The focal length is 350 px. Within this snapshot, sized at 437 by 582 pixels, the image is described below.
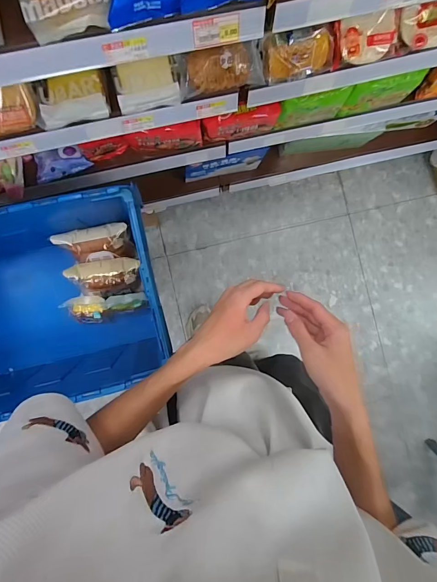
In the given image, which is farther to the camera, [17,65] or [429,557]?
[17,65]

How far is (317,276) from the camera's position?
1.437 metres

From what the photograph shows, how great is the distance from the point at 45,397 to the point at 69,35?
0.471 meters

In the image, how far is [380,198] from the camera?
144.0 centimetres

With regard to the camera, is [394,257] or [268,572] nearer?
[268,572]

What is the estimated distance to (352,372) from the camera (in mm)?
418

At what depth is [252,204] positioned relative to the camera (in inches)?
55.19

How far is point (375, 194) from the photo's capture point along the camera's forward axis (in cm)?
143.6

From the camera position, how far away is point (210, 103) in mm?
686

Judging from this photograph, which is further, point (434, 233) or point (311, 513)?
point (434, 233)

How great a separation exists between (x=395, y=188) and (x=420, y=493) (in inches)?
48.67

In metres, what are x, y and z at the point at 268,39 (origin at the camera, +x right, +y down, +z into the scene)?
(0.095, -0.484, 0.623)

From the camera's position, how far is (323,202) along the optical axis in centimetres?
144.0

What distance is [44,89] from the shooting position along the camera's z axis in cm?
59.4

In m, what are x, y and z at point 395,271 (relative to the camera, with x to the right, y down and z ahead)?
(0.733, -0.094, 1.465)

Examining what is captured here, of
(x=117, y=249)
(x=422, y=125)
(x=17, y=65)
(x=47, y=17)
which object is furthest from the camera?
(x=422, y=125)

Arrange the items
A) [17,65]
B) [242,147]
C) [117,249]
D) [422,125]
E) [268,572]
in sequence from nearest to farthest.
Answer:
1. [268,572]
2. [17,65]
3. [117,249]
4. [242,147]
5. [422,125]

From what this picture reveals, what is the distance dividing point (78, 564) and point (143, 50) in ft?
1.887

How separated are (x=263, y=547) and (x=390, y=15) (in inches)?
33.53

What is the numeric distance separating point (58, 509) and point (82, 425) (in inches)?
6.66

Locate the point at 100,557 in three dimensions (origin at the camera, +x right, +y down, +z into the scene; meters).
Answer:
(-0.072, 0.160, 0.221)

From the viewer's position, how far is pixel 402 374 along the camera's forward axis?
4.842ft
